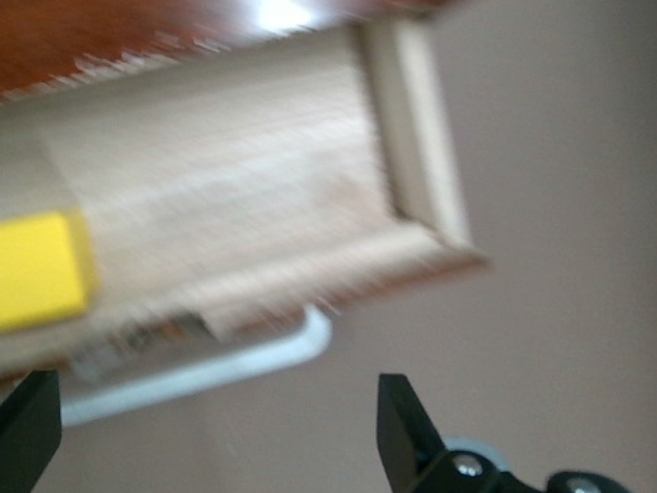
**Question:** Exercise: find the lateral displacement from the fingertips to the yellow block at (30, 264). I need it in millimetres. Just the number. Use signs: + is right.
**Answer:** -100

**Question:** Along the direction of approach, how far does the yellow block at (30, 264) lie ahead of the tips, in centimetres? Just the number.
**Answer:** 10.2

